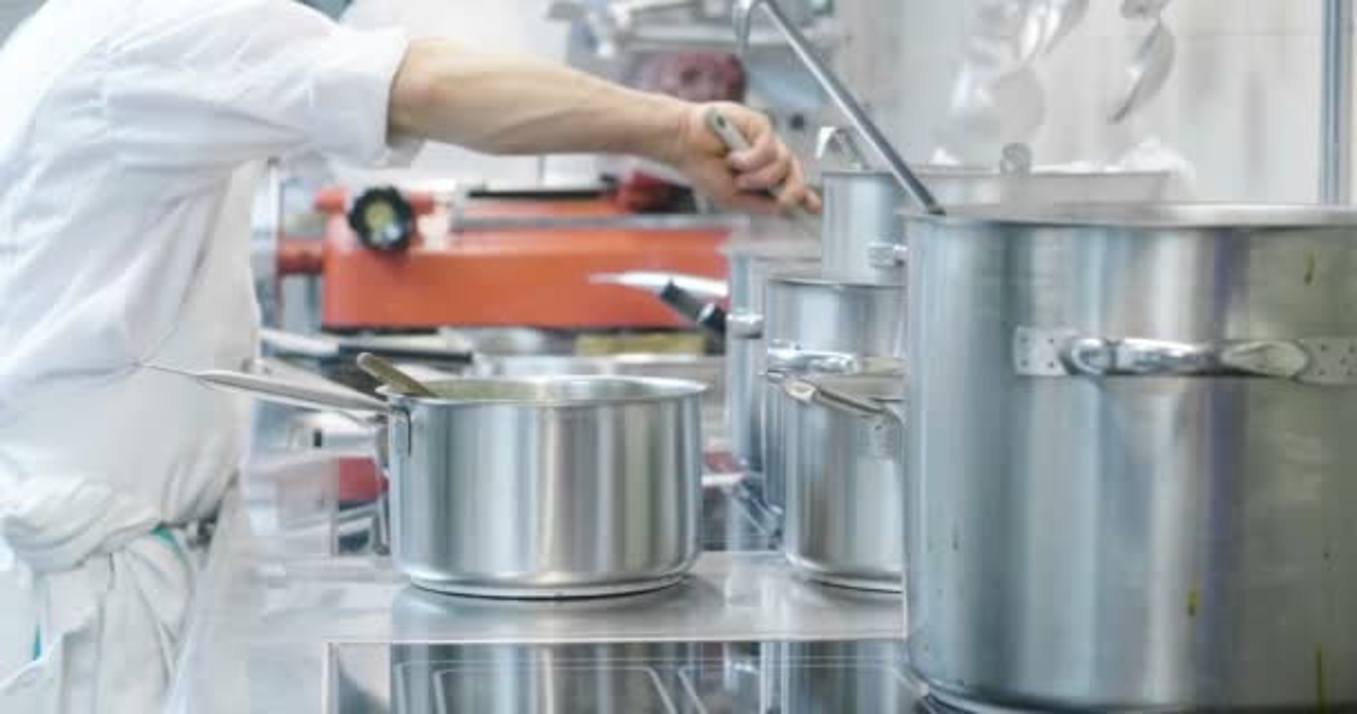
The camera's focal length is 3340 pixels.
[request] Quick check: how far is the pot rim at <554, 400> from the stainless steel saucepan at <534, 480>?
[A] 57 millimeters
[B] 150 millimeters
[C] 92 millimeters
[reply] A
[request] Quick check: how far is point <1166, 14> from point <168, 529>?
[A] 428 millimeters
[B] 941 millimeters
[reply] B
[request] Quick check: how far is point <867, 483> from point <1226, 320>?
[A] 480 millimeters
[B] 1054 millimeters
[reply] A
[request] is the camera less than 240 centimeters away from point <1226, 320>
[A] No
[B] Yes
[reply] B
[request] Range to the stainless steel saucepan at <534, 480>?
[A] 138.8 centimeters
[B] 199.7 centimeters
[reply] B
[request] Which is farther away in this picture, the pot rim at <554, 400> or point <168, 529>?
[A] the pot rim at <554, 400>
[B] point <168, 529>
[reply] B
